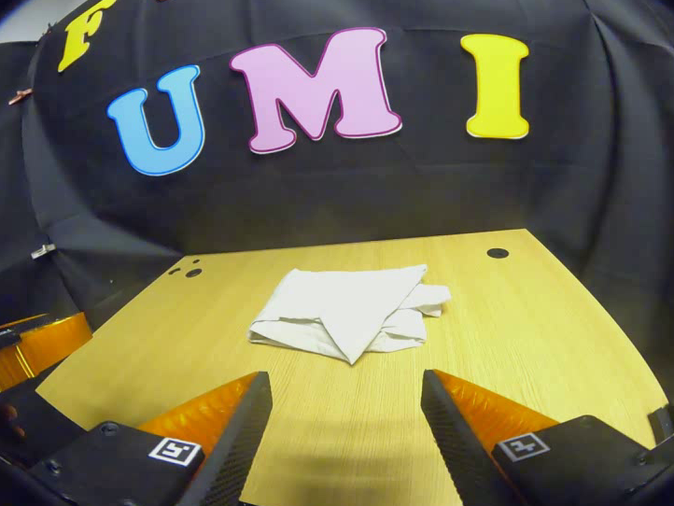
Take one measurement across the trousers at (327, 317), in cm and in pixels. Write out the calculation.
Real span ≈ 34.1 cm
Endpoints: (254, 320), (441, 313)
Apparent span = √((441 - 254)² + (320 - 313)²) = 187 px
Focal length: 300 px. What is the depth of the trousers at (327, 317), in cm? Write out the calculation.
Distance from the camera = focal length · real span / apparent span = 300 · 34.1 / 187 = 54.7 cm
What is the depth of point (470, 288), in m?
0.553
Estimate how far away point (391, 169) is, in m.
0.692
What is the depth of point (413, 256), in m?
0.714
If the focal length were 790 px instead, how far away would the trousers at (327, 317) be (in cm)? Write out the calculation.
Distance from the camera = focal length · real span / apparent span = 790 · 34.1 / 187 = 144.1 cm
